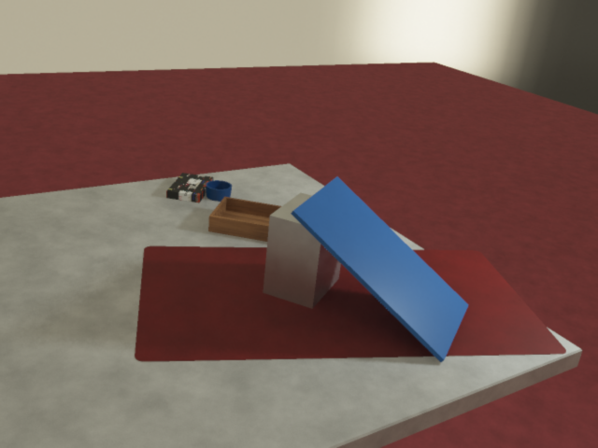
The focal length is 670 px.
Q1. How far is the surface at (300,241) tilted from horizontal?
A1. 90°

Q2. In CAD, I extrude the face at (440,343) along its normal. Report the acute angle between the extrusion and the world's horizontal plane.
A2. 57°

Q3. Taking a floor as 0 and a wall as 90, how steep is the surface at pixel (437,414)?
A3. 90°

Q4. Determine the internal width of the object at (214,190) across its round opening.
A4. 4 centimetres

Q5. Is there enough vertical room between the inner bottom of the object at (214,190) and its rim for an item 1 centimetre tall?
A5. yes

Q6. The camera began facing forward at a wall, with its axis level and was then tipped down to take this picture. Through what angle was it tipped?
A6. 24°

